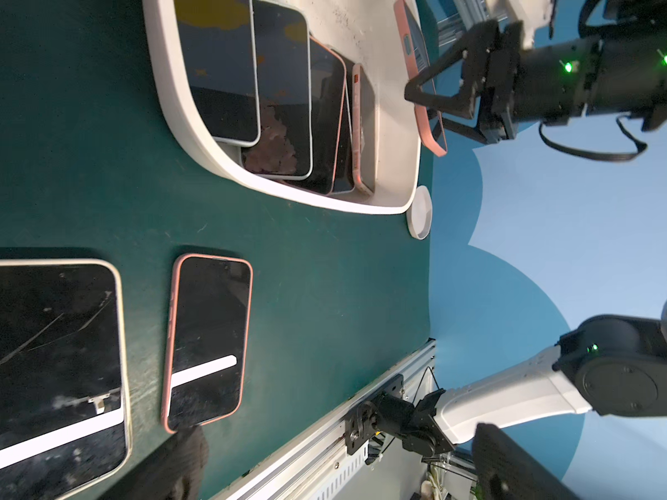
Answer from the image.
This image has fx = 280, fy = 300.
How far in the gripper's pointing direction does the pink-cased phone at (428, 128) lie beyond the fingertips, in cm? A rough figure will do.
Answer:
25 cm
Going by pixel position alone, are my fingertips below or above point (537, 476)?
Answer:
above
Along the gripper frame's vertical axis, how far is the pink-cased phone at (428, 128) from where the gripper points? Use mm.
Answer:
77 mm up
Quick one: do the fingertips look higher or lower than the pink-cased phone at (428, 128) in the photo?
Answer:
lower
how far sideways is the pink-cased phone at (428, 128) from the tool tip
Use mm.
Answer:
89 mm to the right
